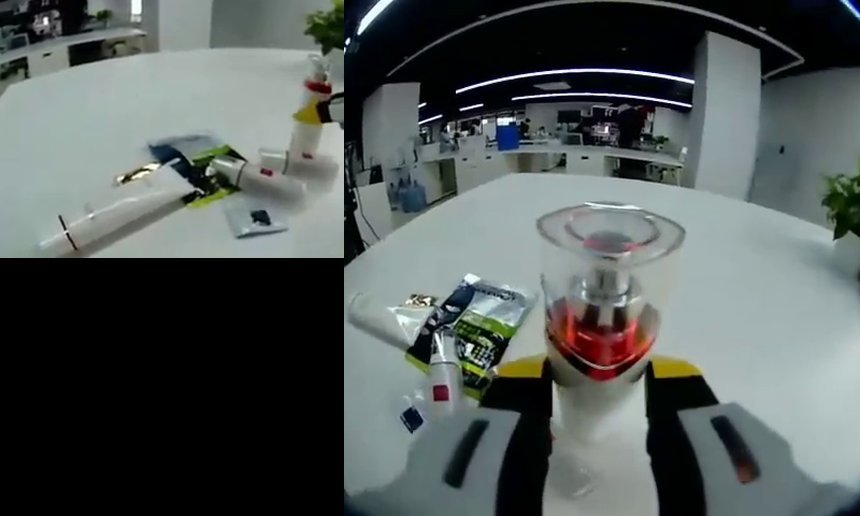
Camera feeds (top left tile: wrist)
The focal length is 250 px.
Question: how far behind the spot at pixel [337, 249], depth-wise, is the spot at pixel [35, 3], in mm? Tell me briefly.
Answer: Depth difference is 3679 mm.

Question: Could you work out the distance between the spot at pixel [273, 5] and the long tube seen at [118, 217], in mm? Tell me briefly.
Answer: roughly 3071 mm

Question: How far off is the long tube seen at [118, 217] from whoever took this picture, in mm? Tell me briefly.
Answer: The long tube seen at [118, 217] sits about 239 mm away.

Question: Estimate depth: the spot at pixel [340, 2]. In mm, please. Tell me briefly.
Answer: 806 mm from the camera.

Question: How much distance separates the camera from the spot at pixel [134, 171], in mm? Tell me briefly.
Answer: 336 mm or so.

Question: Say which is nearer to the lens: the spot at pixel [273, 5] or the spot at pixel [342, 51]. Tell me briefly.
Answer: The nearer one is the spot at pixel [342, 51].

